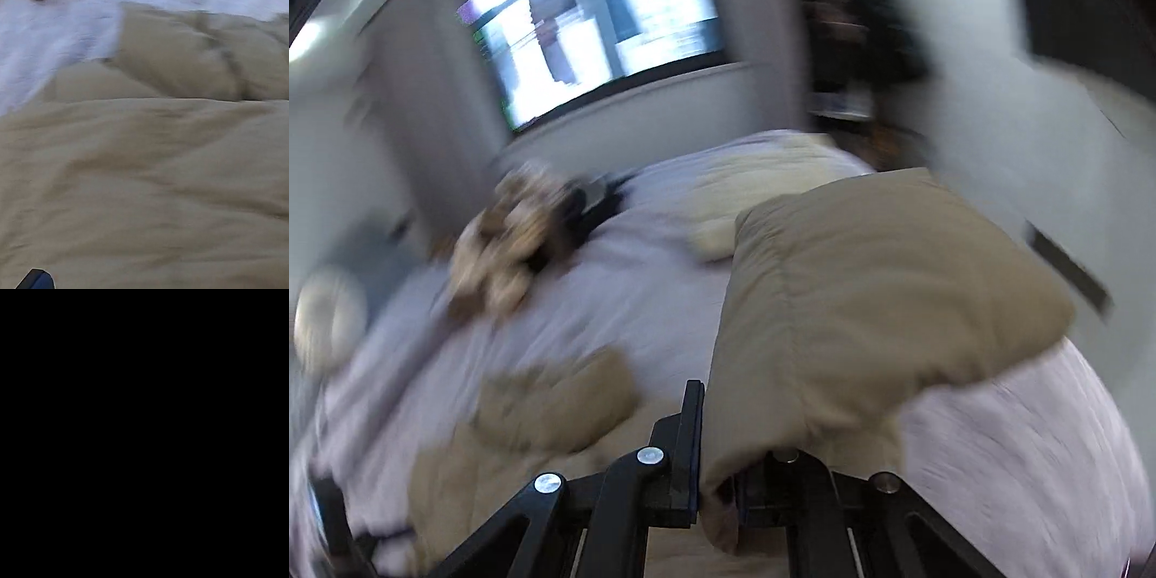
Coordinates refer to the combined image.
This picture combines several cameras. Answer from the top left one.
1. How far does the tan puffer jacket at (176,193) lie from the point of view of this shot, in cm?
18.8 cm
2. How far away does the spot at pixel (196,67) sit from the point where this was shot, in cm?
24.3 cm
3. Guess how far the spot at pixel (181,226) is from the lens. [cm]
17.8 cm
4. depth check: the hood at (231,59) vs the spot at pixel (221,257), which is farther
the hood at (231,59)
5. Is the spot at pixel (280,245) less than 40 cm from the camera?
yes
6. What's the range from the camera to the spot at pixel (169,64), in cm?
24.6 cm
